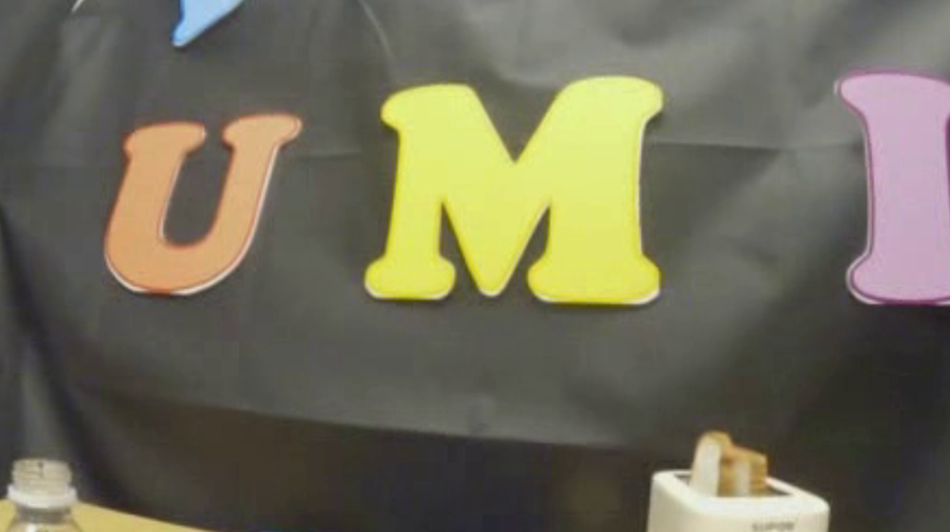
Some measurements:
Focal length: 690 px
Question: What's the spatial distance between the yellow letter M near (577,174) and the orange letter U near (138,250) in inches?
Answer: 26.2 inches.

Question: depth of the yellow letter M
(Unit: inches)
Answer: 31.8 inches.

